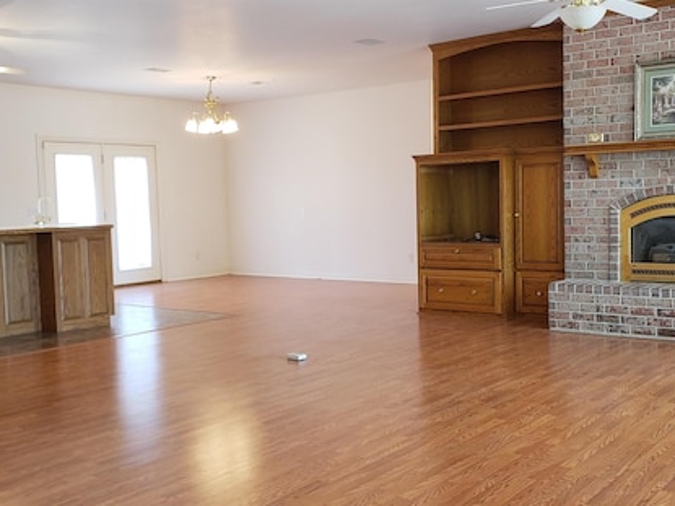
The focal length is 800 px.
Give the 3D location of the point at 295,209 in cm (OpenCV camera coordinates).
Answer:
(-63, -65, 1186)

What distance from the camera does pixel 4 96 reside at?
9.72 meters

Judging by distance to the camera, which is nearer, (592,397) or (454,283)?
(592,397)

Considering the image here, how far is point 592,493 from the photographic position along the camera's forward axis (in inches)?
119

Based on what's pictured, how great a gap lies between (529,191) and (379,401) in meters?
3.59

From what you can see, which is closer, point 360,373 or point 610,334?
point 360,373

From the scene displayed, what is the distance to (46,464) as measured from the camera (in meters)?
3.55

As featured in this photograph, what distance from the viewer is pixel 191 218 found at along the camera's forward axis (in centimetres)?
1219

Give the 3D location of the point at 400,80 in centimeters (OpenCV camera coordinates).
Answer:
(81, -221, 1021)

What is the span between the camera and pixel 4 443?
389cm

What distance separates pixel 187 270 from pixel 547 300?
637 centimetres

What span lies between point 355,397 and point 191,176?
8157 mm

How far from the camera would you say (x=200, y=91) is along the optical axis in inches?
430

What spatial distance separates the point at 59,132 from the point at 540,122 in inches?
242

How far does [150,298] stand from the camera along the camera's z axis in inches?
382

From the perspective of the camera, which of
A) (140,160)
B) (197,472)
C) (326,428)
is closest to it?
(197,472)

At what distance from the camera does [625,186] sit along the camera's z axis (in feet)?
22.1

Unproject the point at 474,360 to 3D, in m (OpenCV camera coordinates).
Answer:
(0.95, 0.75, 5.54)

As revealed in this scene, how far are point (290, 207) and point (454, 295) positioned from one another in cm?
468

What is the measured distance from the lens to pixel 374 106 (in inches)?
422

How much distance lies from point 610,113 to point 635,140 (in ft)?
1.13

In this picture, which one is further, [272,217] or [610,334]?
[272,217]

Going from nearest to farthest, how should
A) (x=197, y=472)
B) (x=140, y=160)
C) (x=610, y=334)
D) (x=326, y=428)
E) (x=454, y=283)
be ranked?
(x=197, y=472) < (x=326, y=428) < (x=610, y=334) < (x=454, y=283) < (x=140, y=160)
